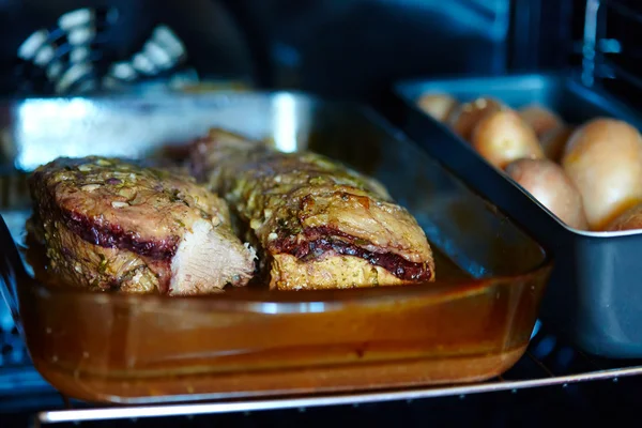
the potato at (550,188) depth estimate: 84 cm.
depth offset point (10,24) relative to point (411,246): 31 cm.
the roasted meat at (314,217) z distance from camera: 76 cm.
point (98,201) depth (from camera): 75 cm.
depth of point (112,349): 67 cm.
